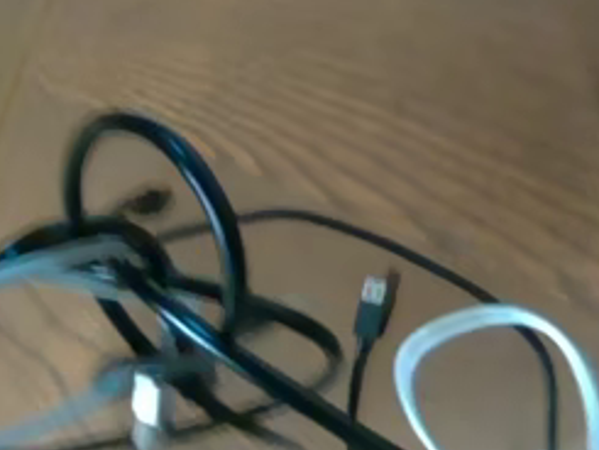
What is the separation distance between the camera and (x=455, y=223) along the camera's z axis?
0.43 m

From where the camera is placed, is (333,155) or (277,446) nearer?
(277,446)

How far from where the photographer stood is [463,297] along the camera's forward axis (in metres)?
0.42

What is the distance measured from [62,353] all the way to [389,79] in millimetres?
396

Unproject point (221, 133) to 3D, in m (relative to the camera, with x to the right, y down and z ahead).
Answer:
(-0.061, -0.070, 0.613)

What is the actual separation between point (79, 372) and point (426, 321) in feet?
1.19

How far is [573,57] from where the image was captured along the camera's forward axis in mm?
411

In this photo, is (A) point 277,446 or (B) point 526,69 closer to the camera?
(B) point 526,69

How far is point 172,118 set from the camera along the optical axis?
671mm

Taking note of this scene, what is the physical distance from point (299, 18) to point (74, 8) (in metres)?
0.39

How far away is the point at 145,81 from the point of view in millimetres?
719

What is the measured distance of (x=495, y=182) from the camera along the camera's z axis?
424mm

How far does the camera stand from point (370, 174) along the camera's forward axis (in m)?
0.49

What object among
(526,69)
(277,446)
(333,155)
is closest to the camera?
(526,69)

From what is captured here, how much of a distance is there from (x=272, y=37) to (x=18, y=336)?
40.3 cm

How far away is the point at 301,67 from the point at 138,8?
0.27m

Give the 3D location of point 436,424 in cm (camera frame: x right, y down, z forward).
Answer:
(7.1, 10.4, 41.1)

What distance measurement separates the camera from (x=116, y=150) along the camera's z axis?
0.72 meters

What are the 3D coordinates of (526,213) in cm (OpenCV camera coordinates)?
(11.4, -0.5, 40.6)

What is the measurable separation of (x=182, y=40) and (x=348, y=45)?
209mm

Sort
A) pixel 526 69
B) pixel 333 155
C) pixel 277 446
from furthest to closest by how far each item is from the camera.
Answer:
pixel 333 155
pixel 277 446
pixel 526 69

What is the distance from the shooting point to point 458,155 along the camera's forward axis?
1.465ft
